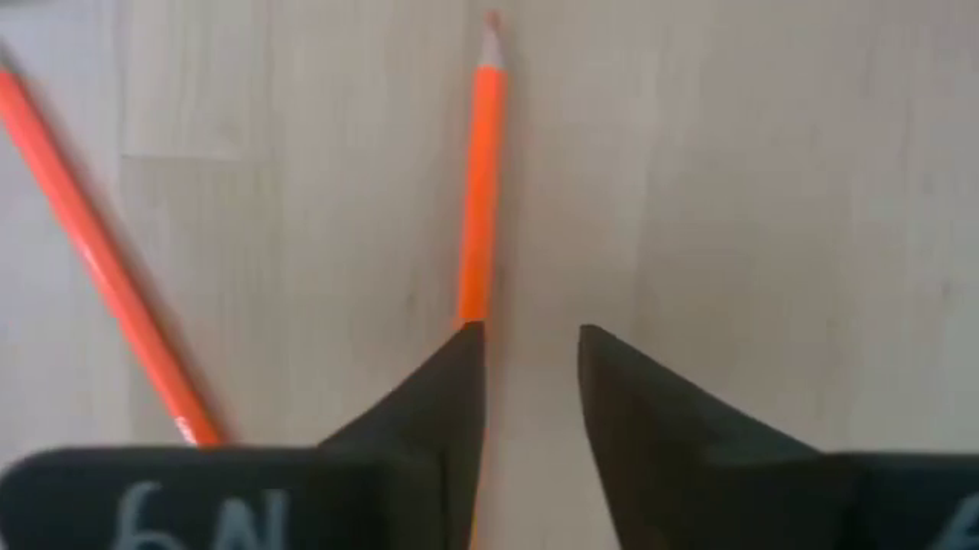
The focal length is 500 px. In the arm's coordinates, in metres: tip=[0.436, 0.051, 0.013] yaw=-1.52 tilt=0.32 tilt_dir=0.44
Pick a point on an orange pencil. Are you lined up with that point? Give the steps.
Orange pencil: at (32, 138)
Spot straight below the gripper: (538, 336)
Error right in the picture ~ -0.138 m
Error up in the picture ~ 0.053 m
Picture right, in the arm's axes = (cos(yaw), sin(yaw)) = (cos(-1.52), sin(-1.52)) = (0.051, -0.999)
Picture up, in the arm's axes = (-sin(yaw), cos(yaw)) = (0.999, 0.051)
Move = error right * picture right + error up * picture up = -0.138 * (0.051, -0.999) + 0.053 * (0.999, 0.051) = (0.046, 0.141) m
Target = tip + move = (0.436, 0.051) + (0.046, 0.141) = (0.482, 0.192) m
Distance to move = sqrt(0.046**2 + 0.141**2) = 0.148 m
Lined up (within 0.02 m)? 0.148 >= 0.02, so no
